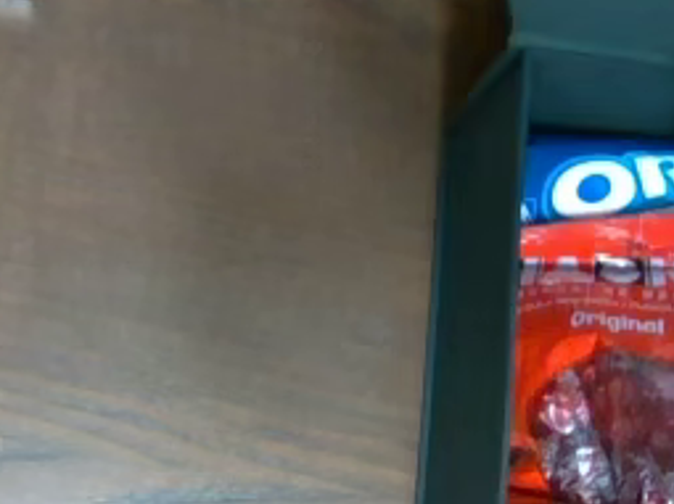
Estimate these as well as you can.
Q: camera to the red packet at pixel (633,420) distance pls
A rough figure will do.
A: Approx. 11 inches.
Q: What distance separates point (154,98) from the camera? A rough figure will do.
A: Approx. 13 inches.
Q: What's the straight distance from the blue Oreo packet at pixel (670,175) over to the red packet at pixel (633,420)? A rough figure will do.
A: Approx. 4 inches.
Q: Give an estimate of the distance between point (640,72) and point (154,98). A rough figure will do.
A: Approx. 7 inches.
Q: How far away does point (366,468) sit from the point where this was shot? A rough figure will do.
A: Approx. 13 inches.
